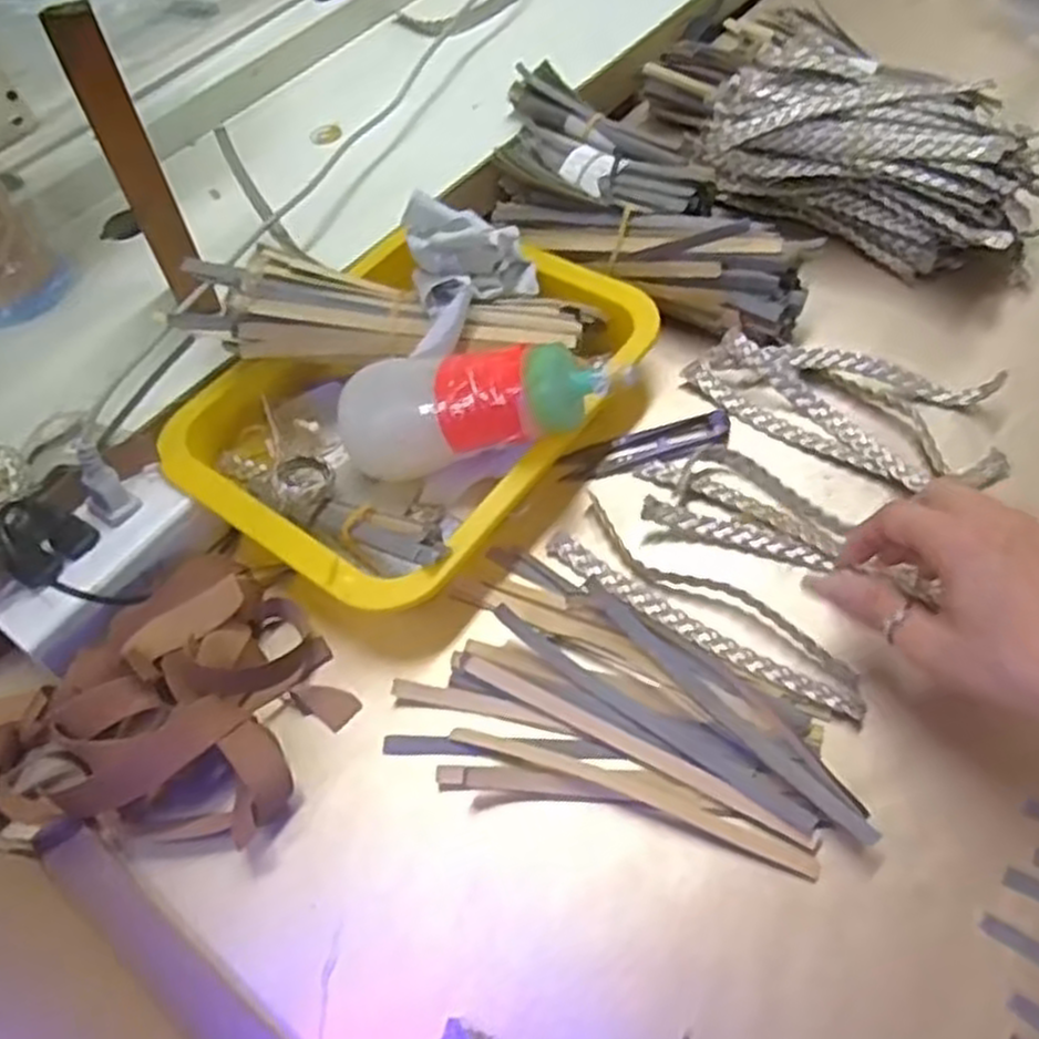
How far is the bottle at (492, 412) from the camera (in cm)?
46.0
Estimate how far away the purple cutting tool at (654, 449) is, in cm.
50.1
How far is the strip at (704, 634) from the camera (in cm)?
44.1
